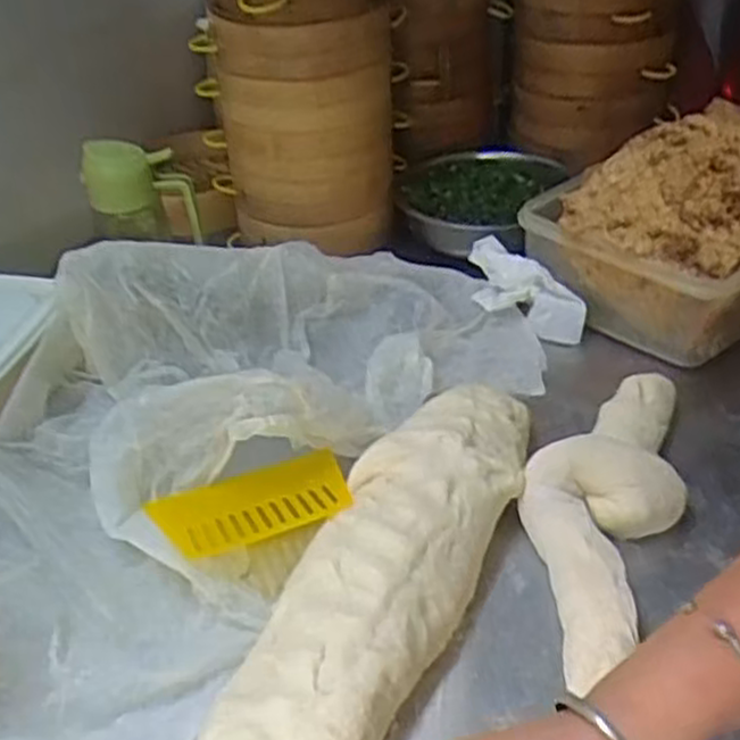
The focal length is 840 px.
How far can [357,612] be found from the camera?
1.592 feet

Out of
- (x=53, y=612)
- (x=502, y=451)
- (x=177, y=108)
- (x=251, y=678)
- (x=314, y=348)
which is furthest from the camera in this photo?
(x=177, y=108)

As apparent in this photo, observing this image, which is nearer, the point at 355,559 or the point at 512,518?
the point at 355,559

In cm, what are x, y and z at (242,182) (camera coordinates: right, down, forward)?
(-13.1, -19.3, 86.8)

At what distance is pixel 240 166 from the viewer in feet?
2.803

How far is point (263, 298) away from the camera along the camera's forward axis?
762mm

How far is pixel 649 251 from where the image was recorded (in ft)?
2.383

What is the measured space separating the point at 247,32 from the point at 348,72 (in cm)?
10.2

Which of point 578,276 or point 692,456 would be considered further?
point 578,276

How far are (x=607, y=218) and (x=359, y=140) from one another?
0.275 metres

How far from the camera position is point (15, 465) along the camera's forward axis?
2.083 ft

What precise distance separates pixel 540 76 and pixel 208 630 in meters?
0.700

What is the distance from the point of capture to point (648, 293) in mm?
732

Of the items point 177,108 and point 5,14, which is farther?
point 177,108

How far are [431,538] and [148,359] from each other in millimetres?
329

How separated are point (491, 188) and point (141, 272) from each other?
1.349ft

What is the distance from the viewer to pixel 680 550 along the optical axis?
0.591m

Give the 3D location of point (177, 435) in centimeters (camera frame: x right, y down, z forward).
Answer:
(-14.4, 5.0, 62.9)

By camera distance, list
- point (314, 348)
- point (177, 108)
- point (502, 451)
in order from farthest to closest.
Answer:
point (177, 108), point (314, 348), point (502, 451)

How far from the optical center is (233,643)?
53.1 cm

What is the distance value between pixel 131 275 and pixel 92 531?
21.7cm

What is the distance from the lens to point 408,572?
515mm

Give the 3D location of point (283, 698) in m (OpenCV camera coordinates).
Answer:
(-0.047, 0.178, 0.453)
